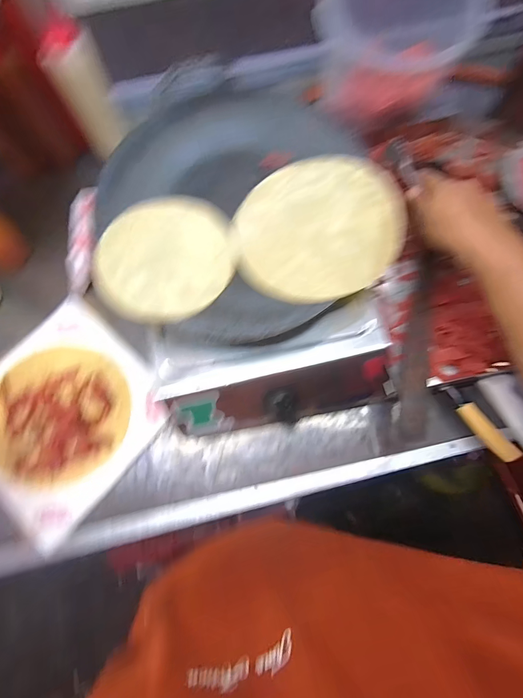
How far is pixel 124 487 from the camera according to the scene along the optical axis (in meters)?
0.490

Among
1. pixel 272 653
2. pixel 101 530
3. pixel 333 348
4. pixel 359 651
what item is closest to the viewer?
pixel 359 651

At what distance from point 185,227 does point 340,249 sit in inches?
7.21

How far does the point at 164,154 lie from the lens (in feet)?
1.404

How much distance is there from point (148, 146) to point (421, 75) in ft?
1.354

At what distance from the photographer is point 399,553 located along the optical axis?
0.325 metres

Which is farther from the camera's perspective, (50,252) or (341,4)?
(50,252)

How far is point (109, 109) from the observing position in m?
0.585

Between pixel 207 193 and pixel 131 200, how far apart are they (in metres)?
0.095

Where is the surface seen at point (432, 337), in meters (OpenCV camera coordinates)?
(0.240, -0.017, 0.480)

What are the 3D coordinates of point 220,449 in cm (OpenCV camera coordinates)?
(-5.6, 14.1, 49.5)

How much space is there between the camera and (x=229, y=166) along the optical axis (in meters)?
0.447

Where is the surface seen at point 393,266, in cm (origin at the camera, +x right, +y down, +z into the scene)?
(19.7, -12.3, 51.0)

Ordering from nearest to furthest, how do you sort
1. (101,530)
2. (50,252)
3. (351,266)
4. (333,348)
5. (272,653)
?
1. (272,653)
2. (351,266)
3. (333,348)
4. (101,530)
5. (50,252)

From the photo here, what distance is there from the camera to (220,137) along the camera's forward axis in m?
0.436

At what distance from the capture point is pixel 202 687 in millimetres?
231

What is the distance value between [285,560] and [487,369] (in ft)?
1.175

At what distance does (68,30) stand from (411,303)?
613 mm

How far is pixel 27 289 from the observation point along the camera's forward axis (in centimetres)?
60.4

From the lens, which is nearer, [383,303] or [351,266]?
[351,266]

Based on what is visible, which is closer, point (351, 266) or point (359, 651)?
point (359, 651)

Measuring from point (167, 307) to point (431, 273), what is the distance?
365mm

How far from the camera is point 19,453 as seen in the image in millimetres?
510
